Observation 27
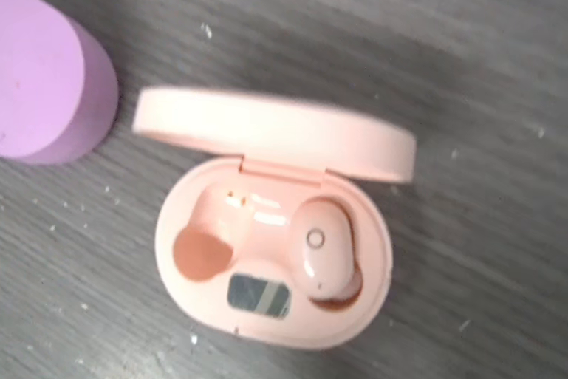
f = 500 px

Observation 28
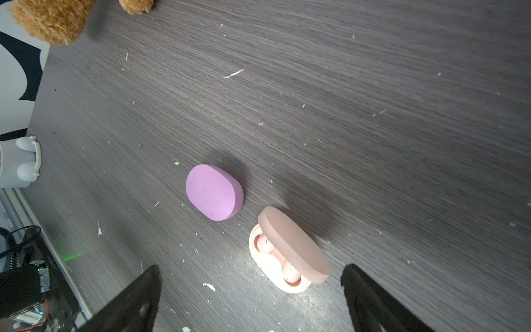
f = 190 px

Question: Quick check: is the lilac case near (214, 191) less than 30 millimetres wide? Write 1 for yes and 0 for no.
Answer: 0

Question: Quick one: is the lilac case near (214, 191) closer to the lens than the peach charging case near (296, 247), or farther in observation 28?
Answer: Farther

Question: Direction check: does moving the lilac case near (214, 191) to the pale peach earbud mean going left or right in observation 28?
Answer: Right

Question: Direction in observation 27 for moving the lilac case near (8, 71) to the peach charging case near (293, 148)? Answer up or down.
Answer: Down

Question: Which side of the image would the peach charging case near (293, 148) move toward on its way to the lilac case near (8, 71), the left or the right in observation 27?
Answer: Left

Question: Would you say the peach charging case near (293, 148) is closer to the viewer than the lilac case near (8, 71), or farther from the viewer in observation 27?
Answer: Closer

